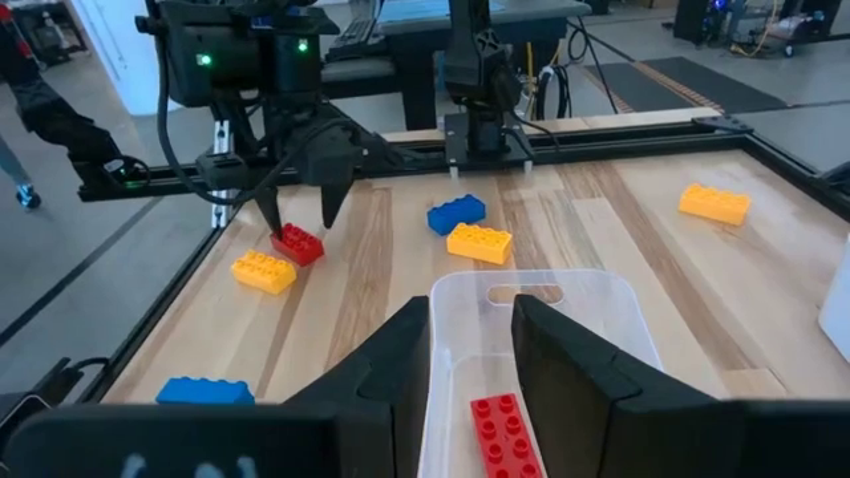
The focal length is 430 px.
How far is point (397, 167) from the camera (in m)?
0.645
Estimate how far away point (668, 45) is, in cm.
475.1
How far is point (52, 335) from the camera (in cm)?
167.9
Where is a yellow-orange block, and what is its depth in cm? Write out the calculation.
Location: (480, 243)
Endpoints: (448, 237), (509, 249)
Apparent span = sqrt((509 - 448)**2 + (249 - 237)**2) = 62 px
Physical span ~ 6.7 cm
Distance from the camera = focal length * physical span / apparent span = 430 * 6.7 / 62 = 46.5 cm
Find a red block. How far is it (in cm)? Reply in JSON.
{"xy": [509, 457], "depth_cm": 26.5}
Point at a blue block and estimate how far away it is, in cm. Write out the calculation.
Location: (465, 210)
Endpoints: (429, 225), (482, 202)
Apparent span = sqrt((482 - 429)**2 + (225 - 202)**2) = 58 px
Physical span ~ 7.1 cm
Distance from the camera = focal length * physical span / apparent span = 430 * 7.1 / 58 = 52.6 cm
